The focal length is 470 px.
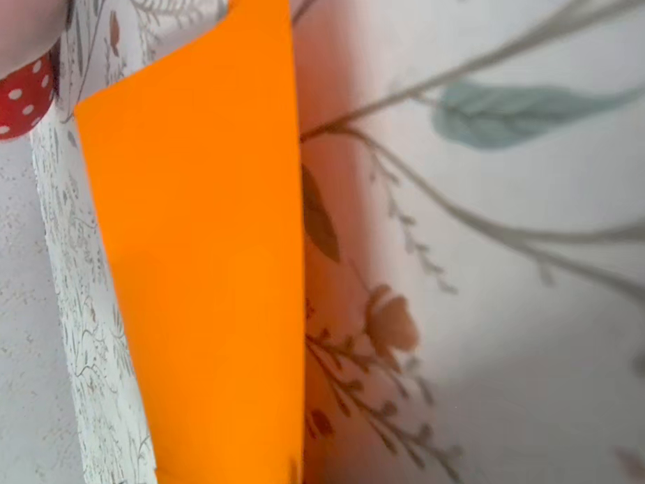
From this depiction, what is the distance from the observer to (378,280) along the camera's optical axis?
0.074 metres

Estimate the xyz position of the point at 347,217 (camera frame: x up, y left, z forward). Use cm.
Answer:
(0.4, -0.4, 7.8)

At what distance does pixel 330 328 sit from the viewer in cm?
8.6

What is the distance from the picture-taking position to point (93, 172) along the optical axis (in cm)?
15.5

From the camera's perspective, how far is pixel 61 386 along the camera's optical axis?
590 millimetres

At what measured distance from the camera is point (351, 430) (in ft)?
0.279

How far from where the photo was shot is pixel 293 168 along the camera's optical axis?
8.2cm

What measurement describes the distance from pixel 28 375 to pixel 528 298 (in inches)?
26.37

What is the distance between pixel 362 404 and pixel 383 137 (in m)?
0.043

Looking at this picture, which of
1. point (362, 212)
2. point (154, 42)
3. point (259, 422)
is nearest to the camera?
point (362, 212)

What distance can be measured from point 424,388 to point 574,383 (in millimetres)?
23

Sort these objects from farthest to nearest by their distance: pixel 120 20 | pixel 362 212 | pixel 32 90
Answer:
pixel 32 90 > pixel 120 20 > pixel 362 212

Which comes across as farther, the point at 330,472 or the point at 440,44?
the point at 330,472

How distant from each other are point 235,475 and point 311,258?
6.4 cm

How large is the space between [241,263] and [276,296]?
0.55 inches

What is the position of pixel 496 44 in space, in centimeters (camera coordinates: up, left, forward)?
(2.0, -1.9, 5.3)

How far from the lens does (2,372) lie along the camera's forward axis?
0.557 metres

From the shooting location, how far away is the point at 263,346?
0.100 metres

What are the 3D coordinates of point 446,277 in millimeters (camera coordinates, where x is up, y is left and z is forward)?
(-5, -16, 63)

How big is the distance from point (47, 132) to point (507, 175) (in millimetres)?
434

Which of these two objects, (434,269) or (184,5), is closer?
(434,269)

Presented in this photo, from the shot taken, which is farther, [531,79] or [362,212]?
[362,212]

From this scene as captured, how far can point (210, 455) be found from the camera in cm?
12.6
